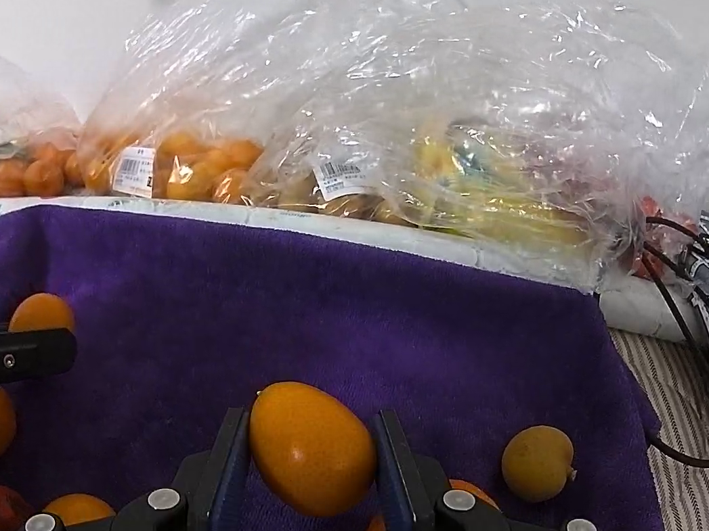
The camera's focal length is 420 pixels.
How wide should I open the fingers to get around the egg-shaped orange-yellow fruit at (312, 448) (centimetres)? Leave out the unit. 4
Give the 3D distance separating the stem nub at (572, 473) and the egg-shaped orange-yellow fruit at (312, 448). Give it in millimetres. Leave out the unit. 94
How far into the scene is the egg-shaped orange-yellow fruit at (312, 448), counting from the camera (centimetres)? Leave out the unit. 10
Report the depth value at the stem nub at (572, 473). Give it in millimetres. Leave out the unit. 116
